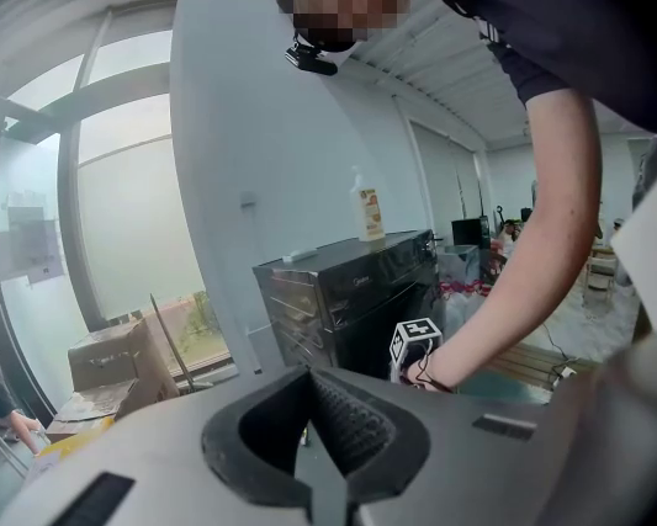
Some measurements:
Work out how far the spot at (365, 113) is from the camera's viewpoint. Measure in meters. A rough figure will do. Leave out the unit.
1.61
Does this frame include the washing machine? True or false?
true
